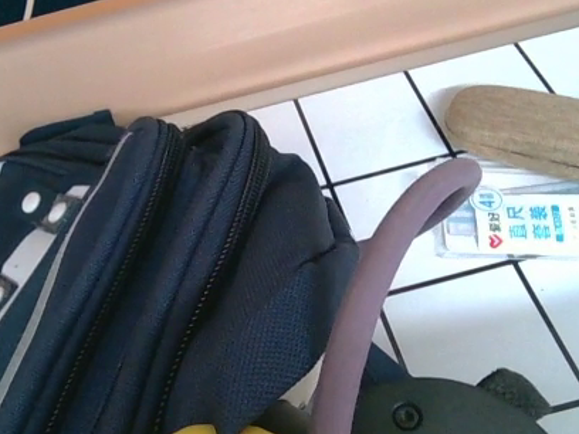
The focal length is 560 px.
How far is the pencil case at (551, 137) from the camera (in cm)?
42.0
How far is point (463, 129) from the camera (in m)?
0.420
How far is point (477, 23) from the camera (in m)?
0.502
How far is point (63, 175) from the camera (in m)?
0.386
